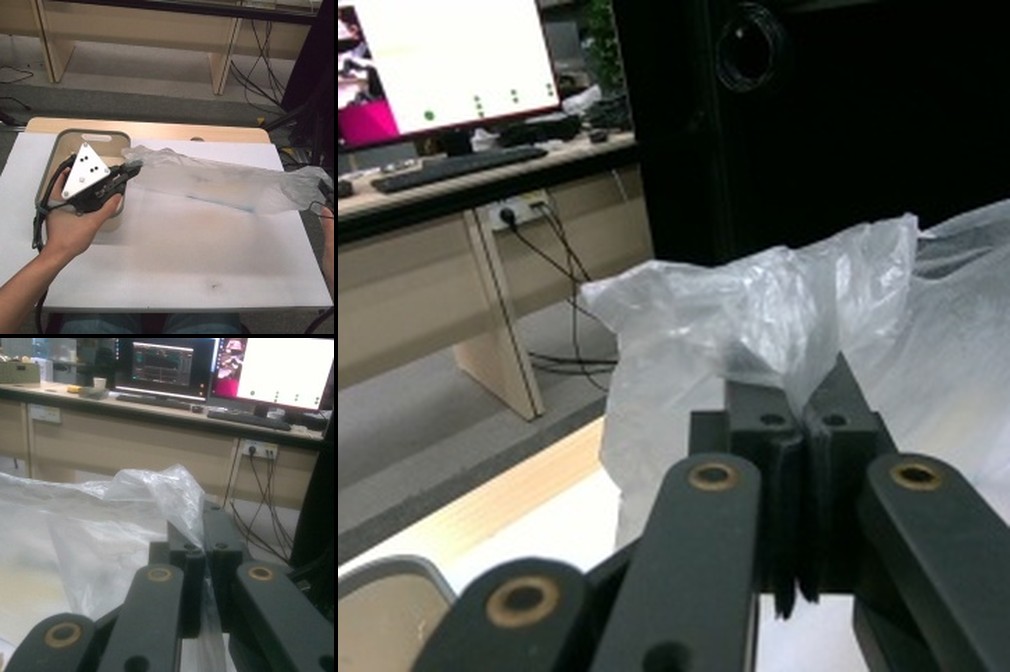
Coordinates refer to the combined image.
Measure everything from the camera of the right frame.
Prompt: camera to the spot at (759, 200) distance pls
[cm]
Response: About 154.5 centimeters

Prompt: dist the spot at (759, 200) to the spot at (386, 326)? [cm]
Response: About 101.3 centimeters

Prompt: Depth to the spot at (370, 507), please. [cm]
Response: About 173.2 centimeters

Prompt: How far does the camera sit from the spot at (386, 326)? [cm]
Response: About 163.4 centimeters

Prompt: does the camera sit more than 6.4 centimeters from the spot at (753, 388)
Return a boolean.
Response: True

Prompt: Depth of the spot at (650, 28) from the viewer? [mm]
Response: About 1367 millimeters

